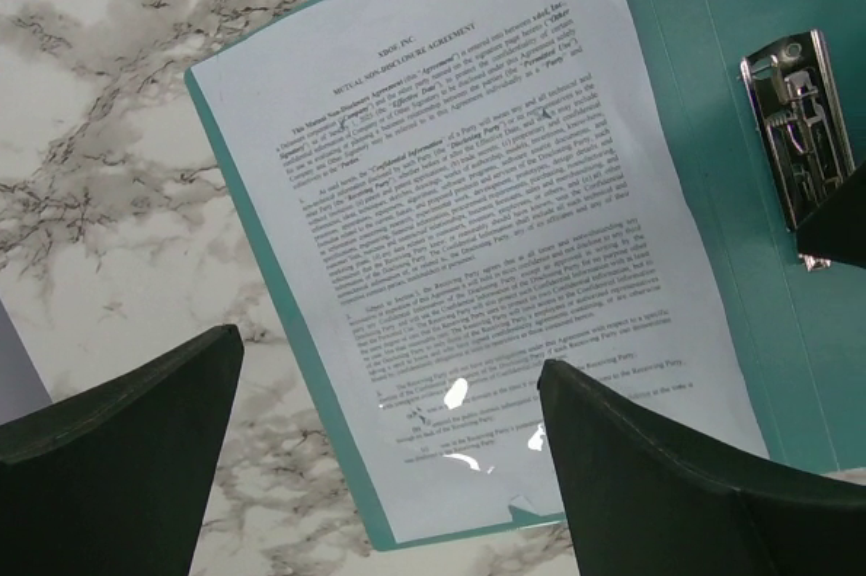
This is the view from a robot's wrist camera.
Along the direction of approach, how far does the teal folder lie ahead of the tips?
18 centimeters
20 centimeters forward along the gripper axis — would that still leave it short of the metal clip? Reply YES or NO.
NO
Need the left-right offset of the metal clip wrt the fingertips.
17 centimeters right
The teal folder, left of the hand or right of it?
right
